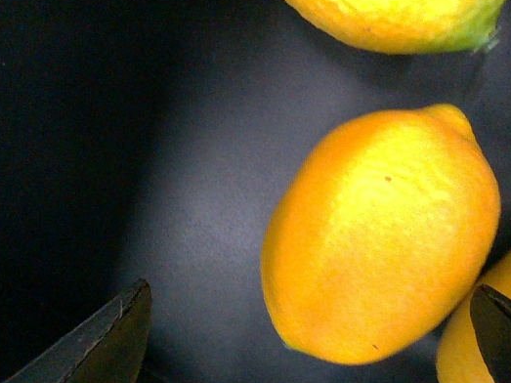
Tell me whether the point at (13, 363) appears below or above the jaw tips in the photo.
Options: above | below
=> below
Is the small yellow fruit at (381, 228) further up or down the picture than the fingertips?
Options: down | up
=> up
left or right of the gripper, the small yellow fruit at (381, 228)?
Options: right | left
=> right
